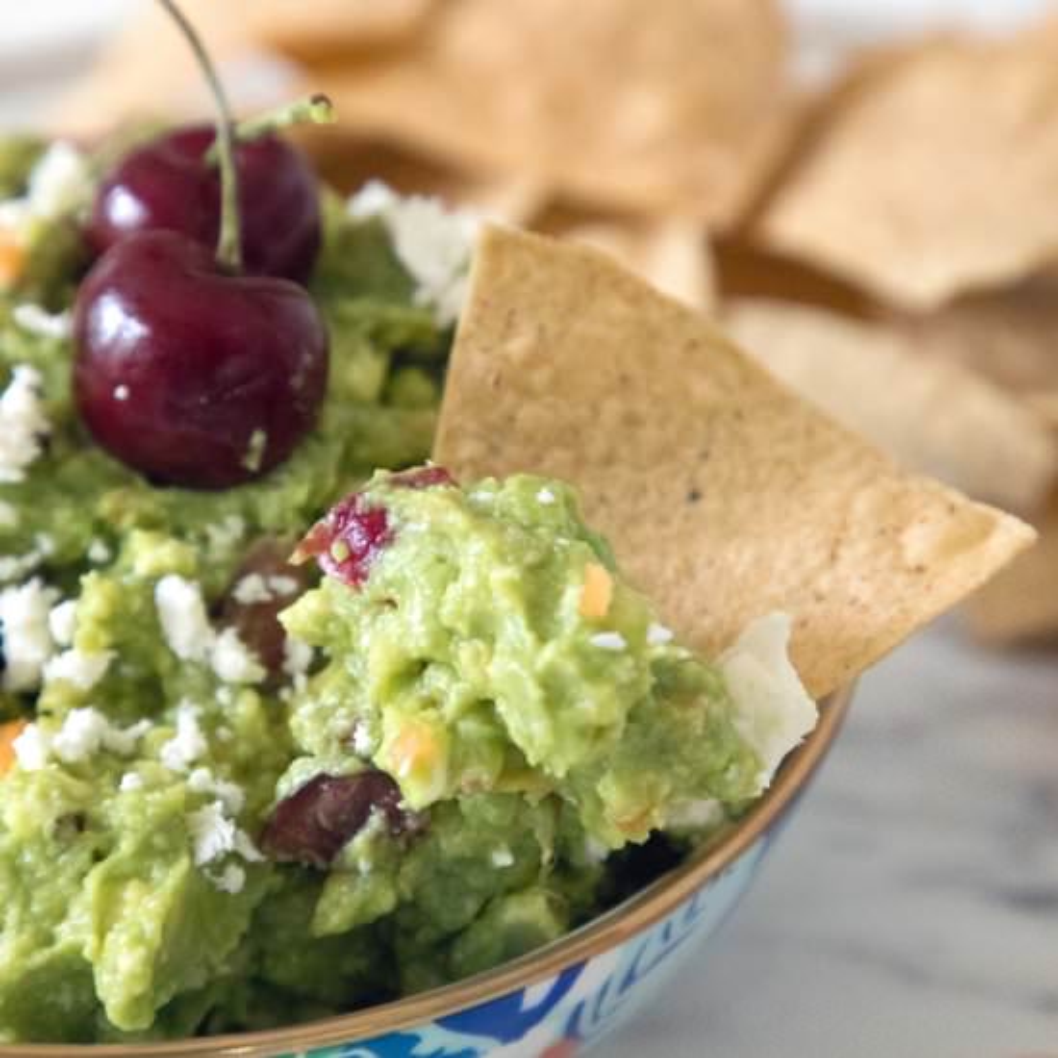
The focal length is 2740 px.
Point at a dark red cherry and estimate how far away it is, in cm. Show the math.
Position in the image: (195, 362)
Endpoints: (81, 283), (301, 437)
Size in pixels = √((301 - 81)² + (437 - 283)²) = 269 px
Actual size ≈ 2.6 cm
Depth = focal length × actual size / size in pixels = 2740 × 2.6 / 269 = 26.5 cm
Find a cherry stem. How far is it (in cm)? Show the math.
Position in the image: (281, 120)
Endpoints: (206, 152), (331, 102)
Size in pixels = √((331 - 206)² + (152 - 102)²) = 135 px
Actual size ≈ 1.3 cm
Depth = focal length × actual size / size in pixels = 2740 × 1.3 / 135 = 26.4 cm
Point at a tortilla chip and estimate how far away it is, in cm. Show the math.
Position in the image: (701, 466)
Endpoints: (464, 316), (937, 610)
Size in pixels = √((937 - 464)² + (610 - 316)²) = 557 px
Actual size ≈ 5.7 cm
Depth = focal length × actual size / size in pixels = 2740 × 5.7 / 557 = 28.0 cm
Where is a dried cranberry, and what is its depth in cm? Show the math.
Position in the image: (360, 529)
Endpoints: (295, 560), (443, 468)
Size in pixels = √((443 - 295)² + (560 - 468)²) = 174 px
Actual size ≈ 1.6 cm
Depth = focal length × actual size / size in pixels = 2740 × 1.6 / 174 = 25.2 cm
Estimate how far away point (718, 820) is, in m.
0.271
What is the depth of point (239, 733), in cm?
25.9
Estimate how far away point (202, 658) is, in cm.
26.4
